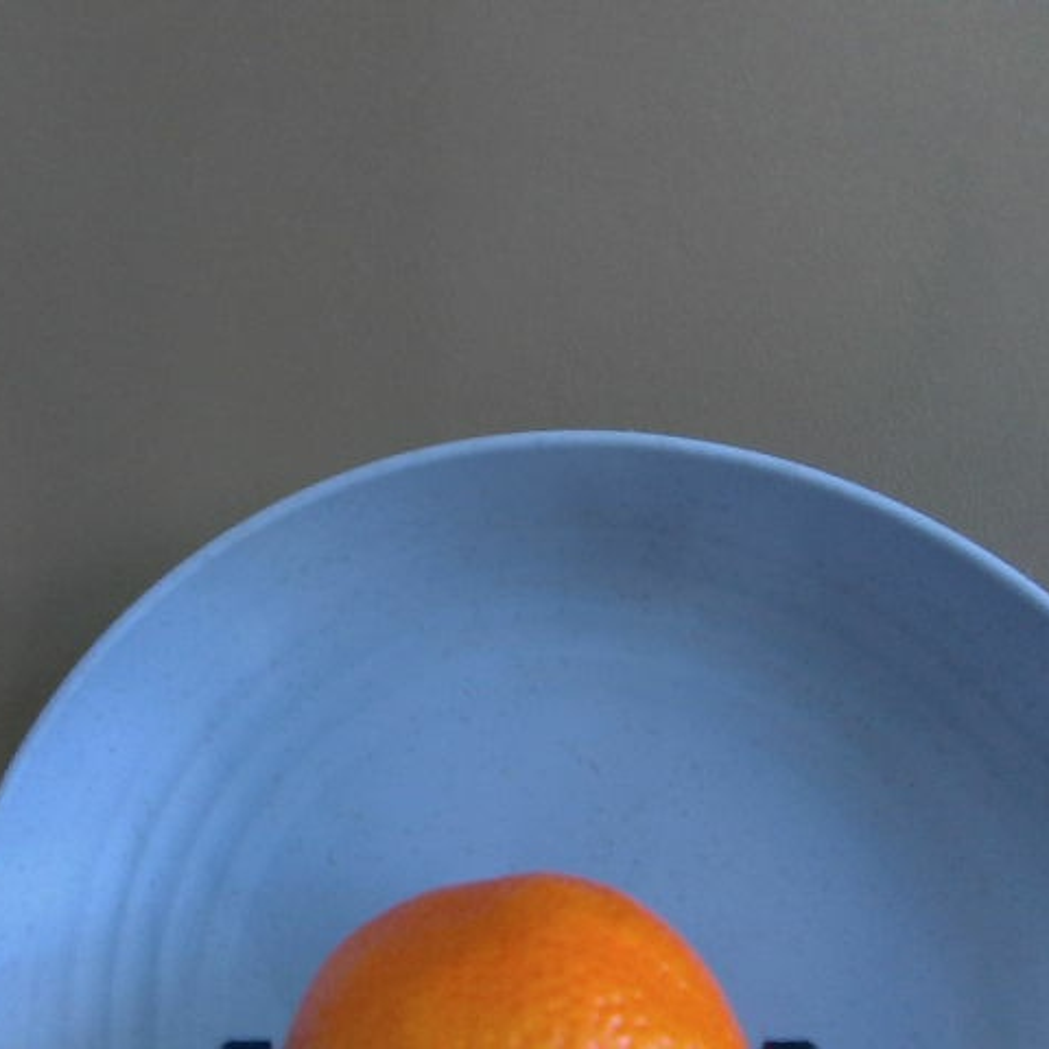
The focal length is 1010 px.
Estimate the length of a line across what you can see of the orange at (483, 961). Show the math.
True size ≈ 5.7 cm
Endpoints: (326, 961), (702, 961)
Size in pixels = 702 − 326 = 376 px
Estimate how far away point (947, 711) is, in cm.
17.3
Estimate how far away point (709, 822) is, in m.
0.183
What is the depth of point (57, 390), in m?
0.213
